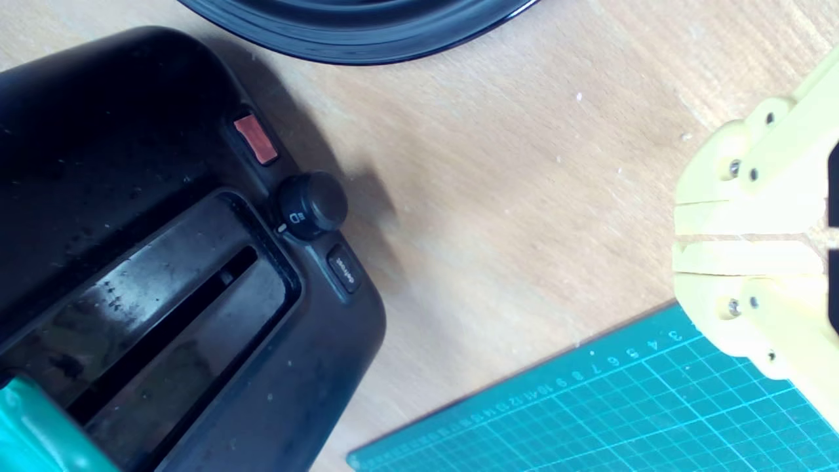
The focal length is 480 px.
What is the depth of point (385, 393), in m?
0.445
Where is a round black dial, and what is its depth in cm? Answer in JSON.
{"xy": [309, 204], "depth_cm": 25.6}
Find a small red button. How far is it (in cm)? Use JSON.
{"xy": [255, 139], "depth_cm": 25.9}
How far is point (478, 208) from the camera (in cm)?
29.8
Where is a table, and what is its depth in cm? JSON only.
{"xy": [511, 196], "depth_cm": 28.4}
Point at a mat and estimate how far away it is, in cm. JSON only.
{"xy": [590, 420], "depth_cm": 35.8}
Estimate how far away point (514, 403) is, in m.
0.380
